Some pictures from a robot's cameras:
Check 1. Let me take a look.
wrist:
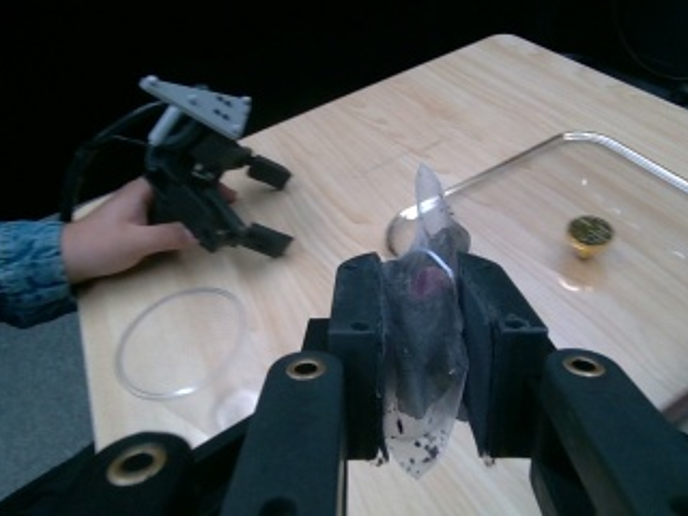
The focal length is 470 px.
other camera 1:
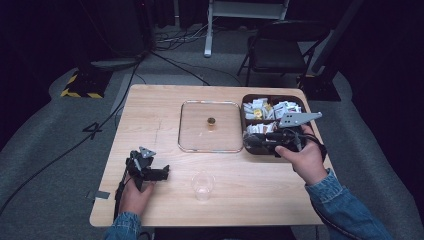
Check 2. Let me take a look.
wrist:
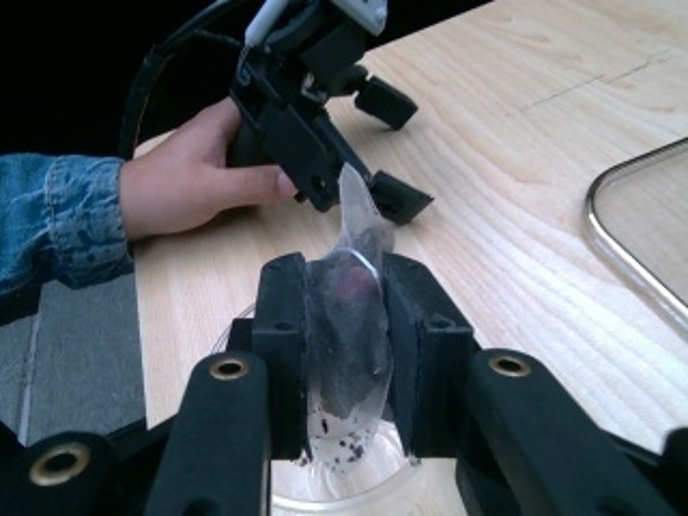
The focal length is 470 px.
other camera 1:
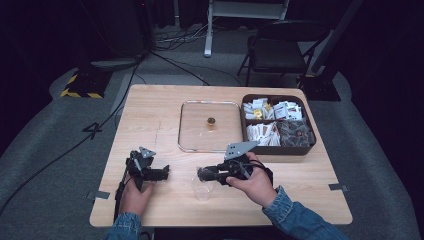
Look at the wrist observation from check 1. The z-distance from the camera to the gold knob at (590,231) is 13 inches.
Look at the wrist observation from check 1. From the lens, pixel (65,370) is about 48 inches away.
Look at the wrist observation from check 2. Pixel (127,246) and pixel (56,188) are 2 inches apart.
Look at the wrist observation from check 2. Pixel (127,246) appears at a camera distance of 12 inches.
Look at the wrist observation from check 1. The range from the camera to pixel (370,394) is 3 inches.
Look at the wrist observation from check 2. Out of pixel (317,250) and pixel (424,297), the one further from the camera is pixel (317,250).
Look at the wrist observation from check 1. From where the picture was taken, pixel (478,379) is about 3 inches away.
